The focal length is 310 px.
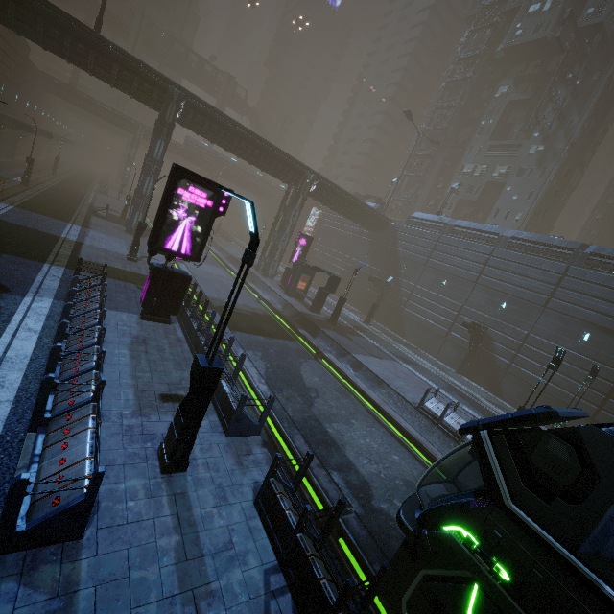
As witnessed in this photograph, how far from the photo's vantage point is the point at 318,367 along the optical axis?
18.4 m

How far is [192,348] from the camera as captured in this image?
11414 millimetres

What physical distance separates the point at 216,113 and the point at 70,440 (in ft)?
91.8

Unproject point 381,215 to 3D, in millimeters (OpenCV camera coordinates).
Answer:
(9324, -11490, 38500)

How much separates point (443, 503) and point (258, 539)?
3449 millimetres

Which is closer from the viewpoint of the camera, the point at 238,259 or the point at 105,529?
the point at 105,529

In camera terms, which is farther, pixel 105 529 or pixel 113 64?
pixel 113 64

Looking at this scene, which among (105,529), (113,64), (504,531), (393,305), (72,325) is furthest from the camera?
(393,305)

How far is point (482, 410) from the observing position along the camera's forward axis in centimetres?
2038

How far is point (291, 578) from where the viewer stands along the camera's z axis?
17.1 ft

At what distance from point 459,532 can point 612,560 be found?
87.9 inches

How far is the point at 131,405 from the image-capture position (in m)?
7.67

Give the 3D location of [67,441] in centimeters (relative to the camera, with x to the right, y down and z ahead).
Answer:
(-425, 239, 545)

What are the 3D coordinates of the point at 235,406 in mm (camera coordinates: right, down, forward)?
(-1895, 2633, 8141)

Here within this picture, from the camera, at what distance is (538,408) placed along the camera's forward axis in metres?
4.39

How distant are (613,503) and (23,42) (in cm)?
5759

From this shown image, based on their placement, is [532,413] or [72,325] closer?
[532,413]

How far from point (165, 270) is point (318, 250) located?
39.4 metres

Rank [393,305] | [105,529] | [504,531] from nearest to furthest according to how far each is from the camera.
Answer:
[504,531] < [105,529] < [393,305]

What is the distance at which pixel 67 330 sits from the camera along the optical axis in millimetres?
9203

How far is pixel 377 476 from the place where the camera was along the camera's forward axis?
35.9 ft

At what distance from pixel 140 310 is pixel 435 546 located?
12749mm

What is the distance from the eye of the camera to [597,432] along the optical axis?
4047 millimetres
